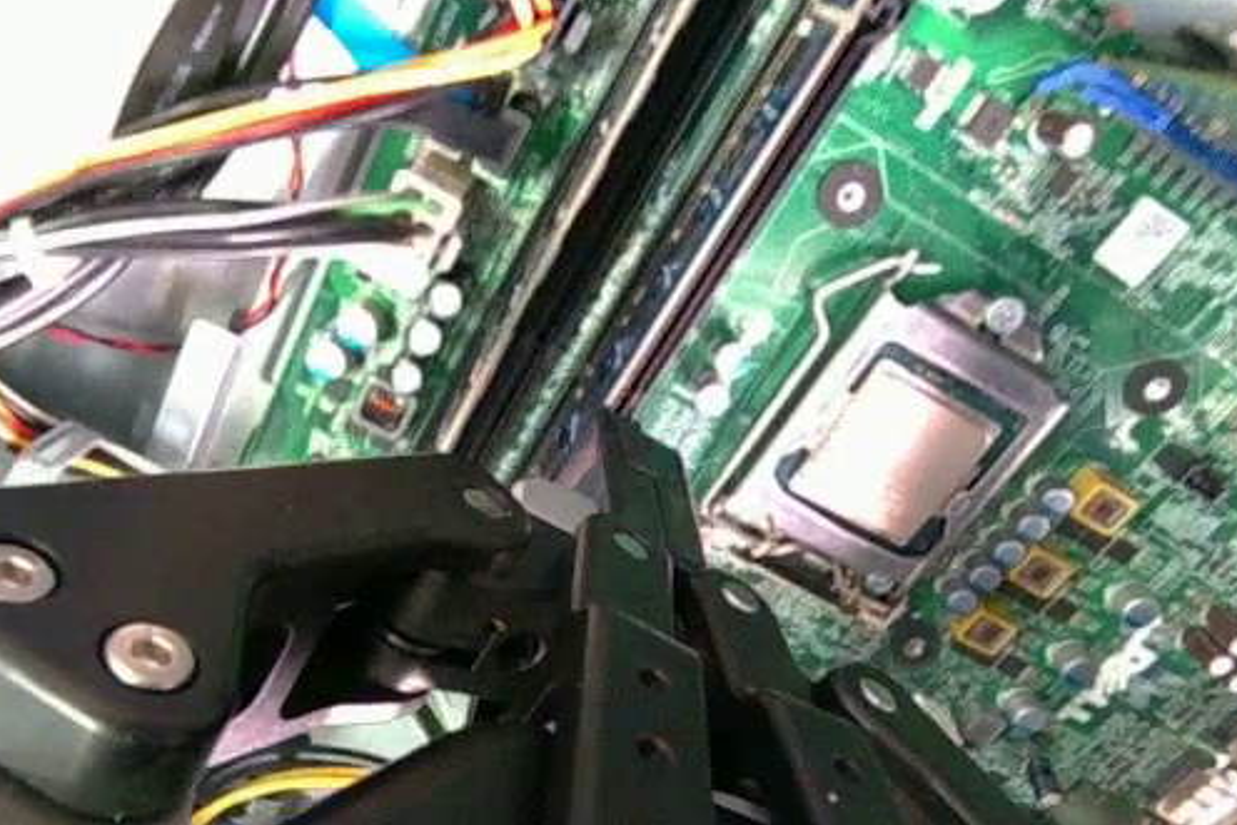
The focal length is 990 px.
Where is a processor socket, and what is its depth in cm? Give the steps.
Pixel: (904, 434)
Edge pixels: (780, 571), (983, 334)
Span in the image = √((983 - 780)² + (571 - 334)²) = 312 px
True span ≈ 6.4 cm
Distance = focal length × true span / span in the image = 990 × 6.4 / 312 = 20.3 cm
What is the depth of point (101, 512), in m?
0.085
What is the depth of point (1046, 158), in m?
0.176
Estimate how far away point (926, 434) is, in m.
0.198
